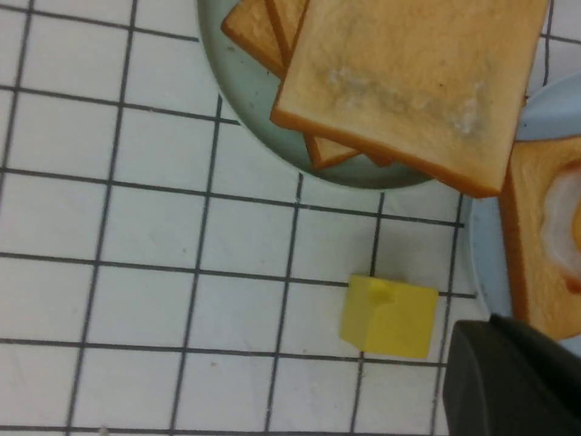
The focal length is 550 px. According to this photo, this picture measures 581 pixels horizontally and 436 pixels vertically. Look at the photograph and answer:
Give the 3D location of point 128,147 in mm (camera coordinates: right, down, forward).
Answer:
(-81, -35, 271)

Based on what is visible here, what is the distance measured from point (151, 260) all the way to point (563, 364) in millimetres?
207

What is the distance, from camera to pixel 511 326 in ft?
0.364

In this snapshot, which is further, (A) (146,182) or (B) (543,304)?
(B) (543,304)

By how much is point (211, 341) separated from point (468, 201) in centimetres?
16.5

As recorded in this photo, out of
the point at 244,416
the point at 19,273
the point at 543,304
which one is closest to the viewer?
the point at 19,273

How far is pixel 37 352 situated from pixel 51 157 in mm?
92

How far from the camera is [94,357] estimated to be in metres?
0.260

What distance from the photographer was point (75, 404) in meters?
0.256

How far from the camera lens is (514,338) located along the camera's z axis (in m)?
0.106

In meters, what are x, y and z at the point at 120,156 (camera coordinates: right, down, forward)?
(-0.084, -0.030, 0.269)

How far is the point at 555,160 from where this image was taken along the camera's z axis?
314mm

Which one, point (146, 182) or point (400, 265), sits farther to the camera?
point (400, 265)

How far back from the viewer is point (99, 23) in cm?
27.3

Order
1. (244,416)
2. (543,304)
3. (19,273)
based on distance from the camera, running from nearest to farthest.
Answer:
(19,273)
(244,416)
(543,304)

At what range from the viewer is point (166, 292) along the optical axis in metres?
0.271

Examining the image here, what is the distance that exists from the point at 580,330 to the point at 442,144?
15.1 centimetres

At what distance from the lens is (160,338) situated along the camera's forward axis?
269 mm

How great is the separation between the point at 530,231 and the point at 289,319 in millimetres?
142

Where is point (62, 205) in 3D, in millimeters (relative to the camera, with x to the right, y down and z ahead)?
(-109, -6, 260)

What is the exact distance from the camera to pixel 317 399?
0.292 meters

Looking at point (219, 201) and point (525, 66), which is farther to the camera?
point (219, 201)
